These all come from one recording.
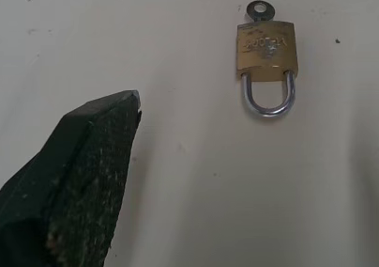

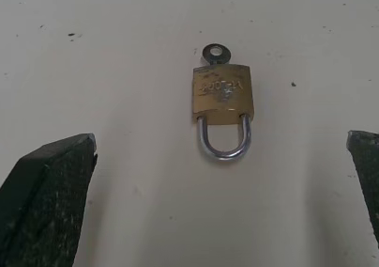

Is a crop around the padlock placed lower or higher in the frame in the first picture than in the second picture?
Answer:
higher
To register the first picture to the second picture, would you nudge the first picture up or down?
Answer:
down
